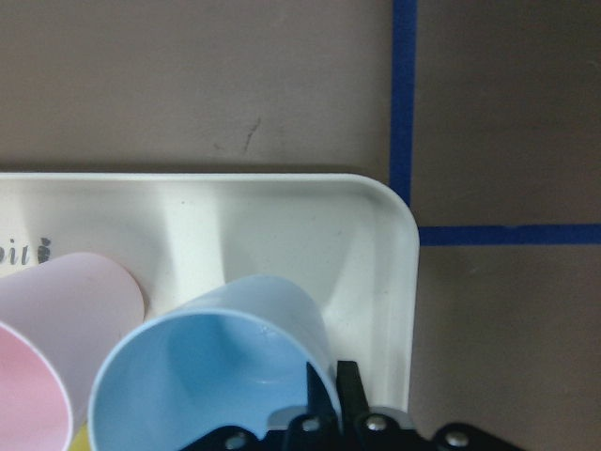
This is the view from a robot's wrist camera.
**What is the distance between the camera and the surface at [547, 309]?
Options: 0.33 m | 0.50 m | 0.15 m | 0.22 m**
0.22 m

**Is it the case that the surface at [526, 410] is closer to the camera than the surface at [192, 303]?
Options: Yes | No**
No

**Where along the depth axis is the surface at [355, 246], counting from the camera?
Options: 0.22 m | 0.76 m | 0.40 m | 1.43 m**
0.22 m

**Say how far the surface at [355, 246] is from the surface at [506, 193].
Options: 0.14 m | 0.08 m**
0.08 m

**Which of the two, the surface at [100, 36] or the surface at [394, 424], is further from the camera?
Options: the surface at [100, 36] | the surface at [394, 424]**
the surface at [100, 36]

**Work out how far the surface at [547, 309] is from the surface at [100, 36].
Options: 0.25 m | 0.06 m | 0.10 m | 0.16 m**
0.25 m

**Estimate how far from the lens the surface at [506, 193] is.
Options: 0.10 m | 0.94 m | 0.20 m | 0.44 m**
0.20 m

